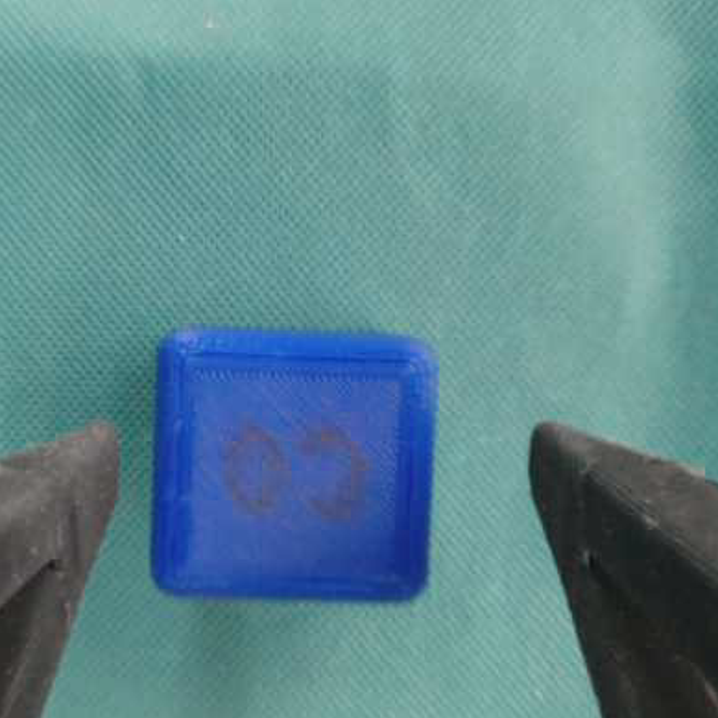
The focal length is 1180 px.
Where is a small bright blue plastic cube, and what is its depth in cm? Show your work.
Position in the image: (294, 434)
Endpoints: (155, 460), (430, 469)
Span in pixels = √((430 - 155)² + (469 - 460)²) = 275 px
Physical span ≈ 3.8 cm
Distance = focal length · physical span / span in pixels = 1180 · 3.8 / 275 = 16.3 cm
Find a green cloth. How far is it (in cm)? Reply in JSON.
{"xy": [622, 185], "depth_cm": 20.4}
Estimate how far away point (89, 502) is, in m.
0.157
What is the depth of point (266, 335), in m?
0.163
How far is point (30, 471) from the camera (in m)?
0.136
